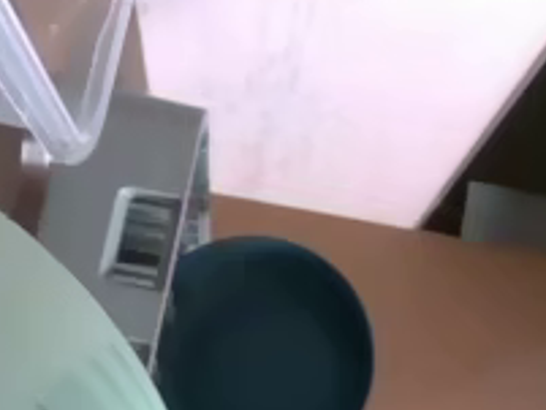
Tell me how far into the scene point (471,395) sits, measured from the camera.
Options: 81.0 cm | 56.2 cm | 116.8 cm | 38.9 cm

116.8 cm

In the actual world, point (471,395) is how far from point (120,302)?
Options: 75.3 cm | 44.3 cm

75.3 cm

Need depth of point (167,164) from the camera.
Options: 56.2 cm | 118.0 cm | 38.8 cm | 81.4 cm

56.2 cm

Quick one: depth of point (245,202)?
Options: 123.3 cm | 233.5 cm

123.3 cm

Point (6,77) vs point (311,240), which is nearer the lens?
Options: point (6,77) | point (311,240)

point (6,77)

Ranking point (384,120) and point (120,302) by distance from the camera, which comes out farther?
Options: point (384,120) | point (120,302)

point (384,120)

